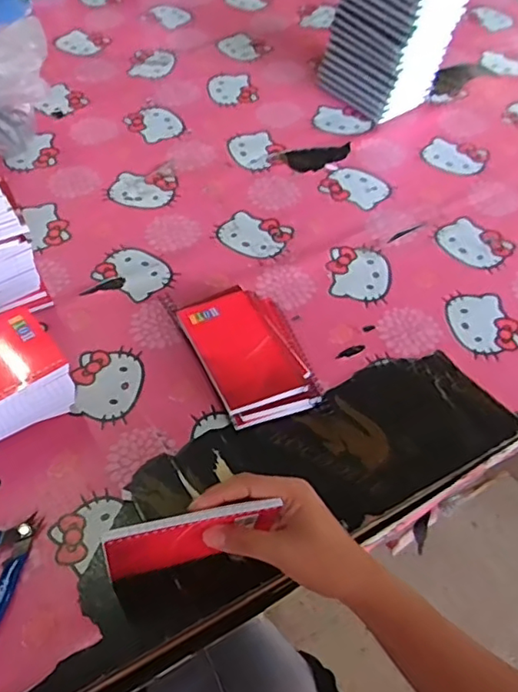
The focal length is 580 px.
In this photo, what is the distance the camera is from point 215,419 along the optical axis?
559 mm

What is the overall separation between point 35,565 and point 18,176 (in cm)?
52.7

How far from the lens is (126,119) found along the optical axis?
85.1 centimetres

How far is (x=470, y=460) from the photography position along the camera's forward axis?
0.578 metres

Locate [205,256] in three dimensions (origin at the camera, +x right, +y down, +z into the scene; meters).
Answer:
(-0.069, -0.104, 0.701)

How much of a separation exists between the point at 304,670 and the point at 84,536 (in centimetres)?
32.3

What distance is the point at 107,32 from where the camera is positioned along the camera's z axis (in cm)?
100.9

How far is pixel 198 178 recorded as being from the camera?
785 mm

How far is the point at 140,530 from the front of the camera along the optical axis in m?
0.389

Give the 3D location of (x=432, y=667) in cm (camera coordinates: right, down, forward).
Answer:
(12.2, 23.3, 42.2)

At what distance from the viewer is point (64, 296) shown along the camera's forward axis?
632 millimetres

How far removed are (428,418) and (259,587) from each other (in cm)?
24.2

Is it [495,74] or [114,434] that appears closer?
[114,434]

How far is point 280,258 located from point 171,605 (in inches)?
16.41

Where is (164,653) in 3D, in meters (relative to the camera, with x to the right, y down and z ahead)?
(-0.075, 0.242, 0.428)

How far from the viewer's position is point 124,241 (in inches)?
27.49

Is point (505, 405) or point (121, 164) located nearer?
point (505, 405)

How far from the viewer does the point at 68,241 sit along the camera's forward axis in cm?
68.5

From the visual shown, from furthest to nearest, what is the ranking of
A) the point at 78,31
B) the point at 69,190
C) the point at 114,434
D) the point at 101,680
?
the point at 78,31, the point at 69,190, the point at 114,434, the point at 101,680

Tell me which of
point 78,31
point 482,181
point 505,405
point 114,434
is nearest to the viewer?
point 114,434

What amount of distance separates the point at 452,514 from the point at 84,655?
51.37 inches

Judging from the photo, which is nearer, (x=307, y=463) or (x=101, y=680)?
(x=101, y=680)

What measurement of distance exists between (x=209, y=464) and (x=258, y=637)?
260 mm
